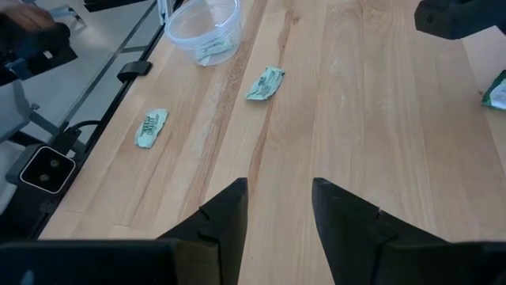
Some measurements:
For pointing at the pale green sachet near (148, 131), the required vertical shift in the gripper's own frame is down.
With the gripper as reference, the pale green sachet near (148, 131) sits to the left.
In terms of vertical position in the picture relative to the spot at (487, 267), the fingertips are further up.
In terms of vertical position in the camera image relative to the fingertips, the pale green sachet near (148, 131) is further up.
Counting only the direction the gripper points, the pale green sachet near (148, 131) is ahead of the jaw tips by 20.1cm.
